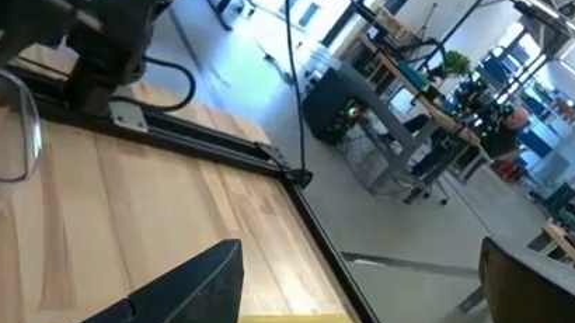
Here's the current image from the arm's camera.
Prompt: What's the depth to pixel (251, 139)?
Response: Approx. 2.9 ft.

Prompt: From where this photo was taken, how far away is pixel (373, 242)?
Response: Approx. 9.8 ft.

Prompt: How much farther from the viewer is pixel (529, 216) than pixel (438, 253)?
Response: Approx. 3.8 ft.

